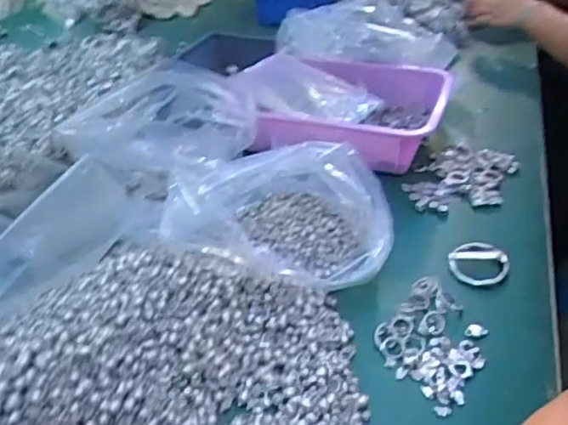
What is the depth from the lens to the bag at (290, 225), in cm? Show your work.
Opposite edges: (170, 188), (388, 256)
Actual size across the view ≈ 23.3 cm
Apparent size = √((388 − 170)² + (256 − 188)²) = 228 px
Focal length ≈ 580 px
Depth = focal length × actual size / apparent size = 580 × 23.3 / 228 = 59.3 cm
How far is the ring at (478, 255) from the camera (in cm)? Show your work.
Opposite edges: (448, 264), (510, 264)
Actual size across the view ≈ 6.5 cm
Apparent size = 510 − 448 = 62 px
Depth = focal length × actual size / apparent size = 580 × 6.5 / 62 = 60.8 cm
